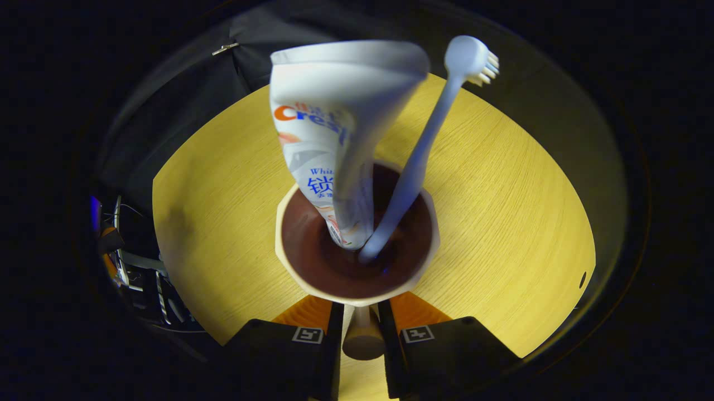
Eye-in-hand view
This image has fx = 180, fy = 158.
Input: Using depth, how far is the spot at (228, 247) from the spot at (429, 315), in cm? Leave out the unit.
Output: 22.5
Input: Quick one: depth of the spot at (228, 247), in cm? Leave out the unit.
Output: 17.8
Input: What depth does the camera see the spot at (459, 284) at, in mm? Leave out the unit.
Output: 151
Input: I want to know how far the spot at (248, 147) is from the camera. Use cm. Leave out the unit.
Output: 23.1
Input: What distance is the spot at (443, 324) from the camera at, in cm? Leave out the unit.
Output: 6.2
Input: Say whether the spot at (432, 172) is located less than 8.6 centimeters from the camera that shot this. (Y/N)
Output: N
